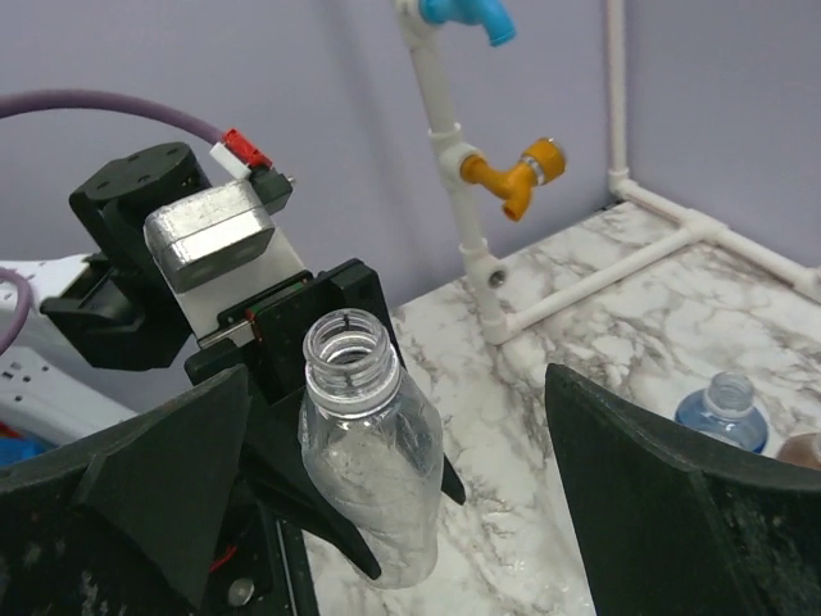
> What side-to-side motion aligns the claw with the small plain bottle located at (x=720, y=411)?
8.9 inches right
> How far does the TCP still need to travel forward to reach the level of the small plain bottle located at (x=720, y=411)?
3.7 inches
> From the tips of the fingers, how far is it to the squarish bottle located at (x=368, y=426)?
1.1 inches
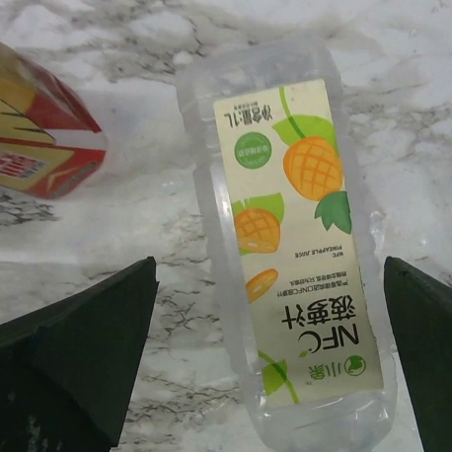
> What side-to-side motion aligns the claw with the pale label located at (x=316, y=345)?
0.8 inches right
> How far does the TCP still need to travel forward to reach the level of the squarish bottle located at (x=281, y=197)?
1.2 inches
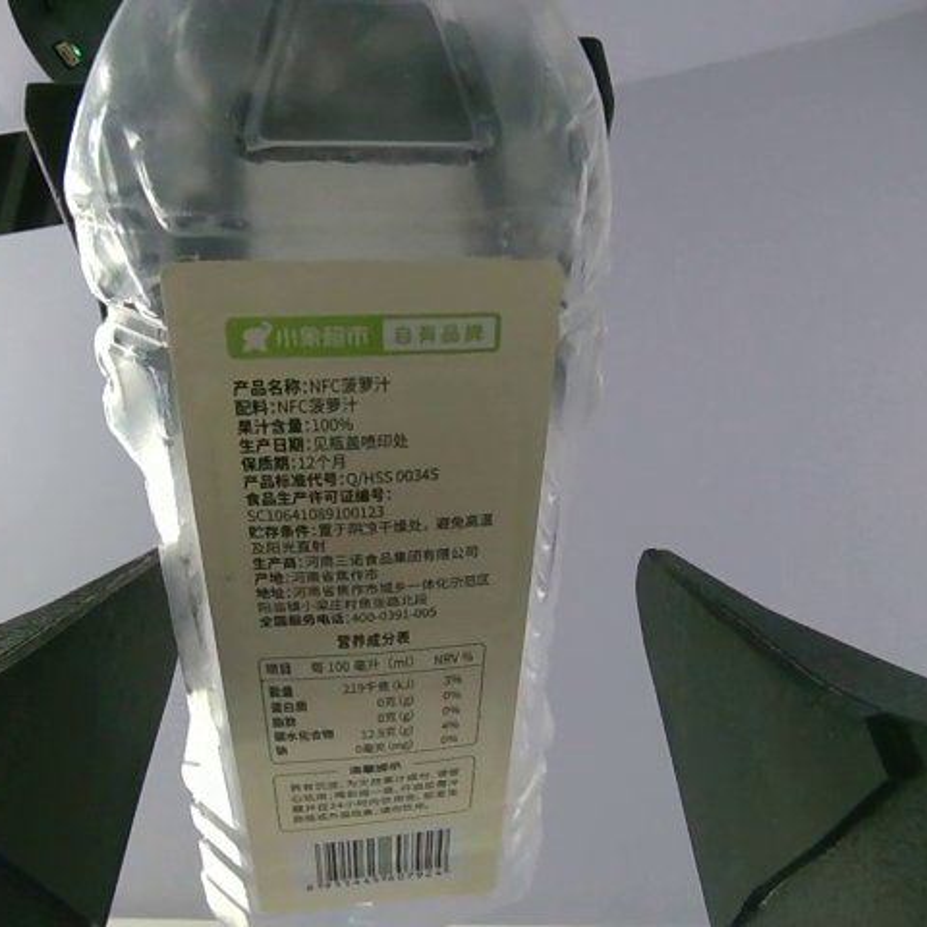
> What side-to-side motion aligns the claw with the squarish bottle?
0.7 inches left
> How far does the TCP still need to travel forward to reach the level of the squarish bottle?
0.4 inches
